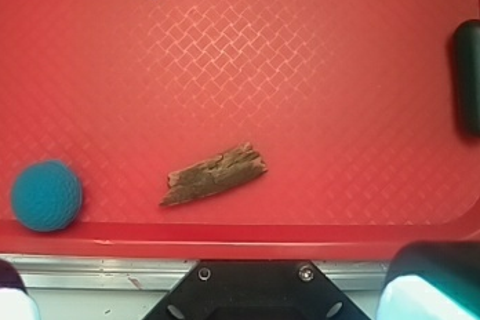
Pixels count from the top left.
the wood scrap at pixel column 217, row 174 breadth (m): 0.023
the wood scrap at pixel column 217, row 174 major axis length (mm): 67
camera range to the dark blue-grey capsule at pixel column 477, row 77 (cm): 28.5
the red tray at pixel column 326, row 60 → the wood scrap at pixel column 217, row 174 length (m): 0.108
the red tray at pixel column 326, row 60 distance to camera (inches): 12.2
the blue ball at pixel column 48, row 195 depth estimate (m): 0.279
